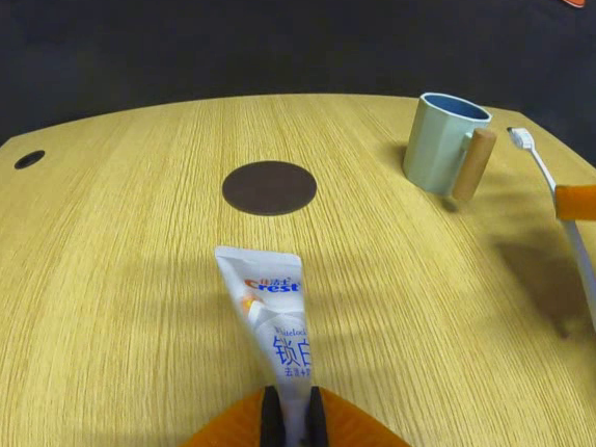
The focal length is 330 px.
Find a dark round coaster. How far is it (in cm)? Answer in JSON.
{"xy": [267, 186], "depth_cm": 31.6}
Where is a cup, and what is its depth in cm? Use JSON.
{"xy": [452, 141], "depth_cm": 26.4}
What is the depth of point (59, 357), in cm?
17.6
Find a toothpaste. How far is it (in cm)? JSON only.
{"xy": [280, 344], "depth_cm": 13.5}
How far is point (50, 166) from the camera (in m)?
0.356
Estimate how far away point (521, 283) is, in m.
0.231
